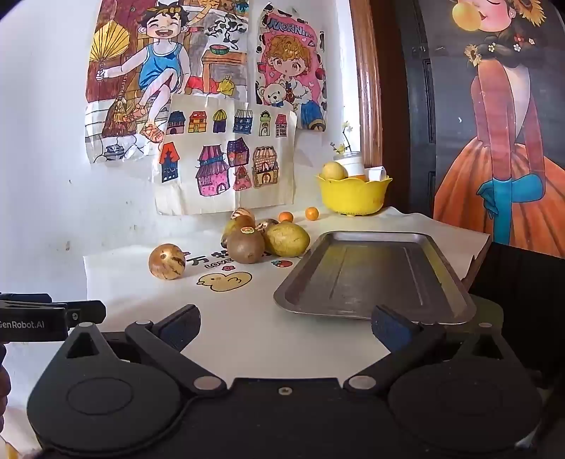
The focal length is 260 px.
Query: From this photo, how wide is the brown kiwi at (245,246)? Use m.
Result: 0.056 metres.
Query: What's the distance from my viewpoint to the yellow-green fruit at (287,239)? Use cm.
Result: 39.1 centimetres.
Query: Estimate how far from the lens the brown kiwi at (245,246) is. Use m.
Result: 0.375 metres.
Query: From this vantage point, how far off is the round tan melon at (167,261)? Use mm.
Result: 316 millimetres.
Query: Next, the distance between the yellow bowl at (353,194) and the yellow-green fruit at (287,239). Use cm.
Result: 31.1 centimetres.
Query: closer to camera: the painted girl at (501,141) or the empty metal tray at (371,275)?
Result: The empty metal tray.
